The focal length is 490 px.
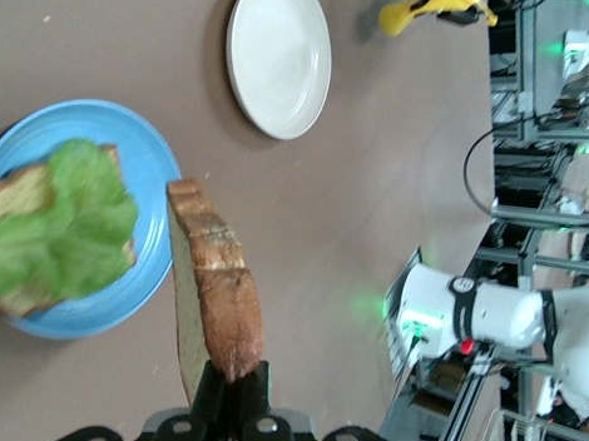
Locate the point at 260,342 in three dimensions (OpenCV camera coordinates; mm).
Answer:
(-10, 36, 145)

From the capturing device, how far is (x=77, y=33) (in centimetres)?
39.6

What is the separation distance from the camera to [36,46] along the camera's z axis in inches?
14.57

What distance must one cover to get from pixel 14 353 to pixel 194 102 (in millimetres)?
297

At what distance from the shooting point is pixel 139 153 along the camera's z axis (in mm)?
446

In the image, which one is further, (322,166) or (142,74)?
(322,166)

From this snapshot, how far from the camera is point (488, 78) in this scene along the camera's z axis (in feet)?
4.776

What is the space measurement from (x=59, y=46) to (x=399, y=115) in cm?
70.0

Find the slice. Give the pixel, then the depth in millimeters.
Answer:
[214, 297], 144 millimeters

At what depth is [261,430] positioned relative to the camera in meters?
0.117

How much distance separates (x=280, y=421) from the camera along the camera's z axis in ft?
0.398

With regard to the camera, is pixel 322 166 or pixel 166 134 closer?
pixel 166 134

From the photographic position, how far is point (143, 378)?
0.505 meters

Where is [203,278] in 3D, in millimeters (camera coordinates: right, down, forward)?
(-28, 18, 148)

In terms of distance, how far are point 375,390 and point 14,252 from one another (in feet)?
2.774

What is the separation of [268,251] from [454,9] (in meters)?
0.419

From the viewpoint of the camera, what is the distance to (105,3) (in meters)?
0.414

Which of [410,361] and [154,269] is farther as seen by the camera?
[410,361]
